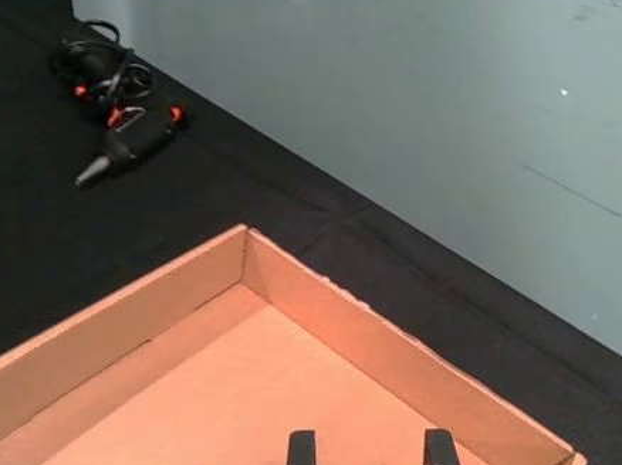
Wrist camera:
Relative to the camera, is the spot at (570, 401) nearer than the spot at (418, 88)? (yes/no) Yes.
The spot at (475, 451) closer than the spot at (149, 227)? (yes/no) Yes.
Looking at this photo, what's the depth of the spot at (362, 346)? 28.3 centimeters.
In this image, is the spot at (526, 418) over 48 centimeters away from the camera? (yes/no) No.
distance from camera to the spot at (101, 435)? 23.9 centimeters.
